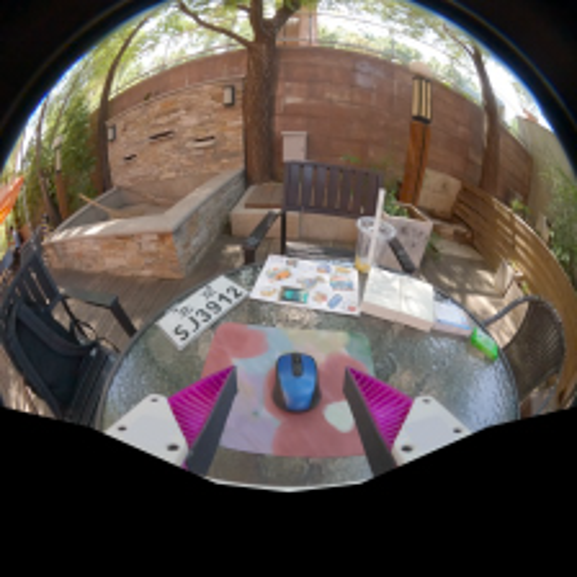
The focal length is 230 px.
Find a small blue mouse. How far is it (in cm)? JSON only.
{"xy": [294, 390], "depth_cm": 25.7}
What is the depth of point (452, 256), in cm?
206.6
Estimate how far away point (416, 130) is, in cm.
136.6
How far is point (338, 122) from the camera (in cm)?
236.2
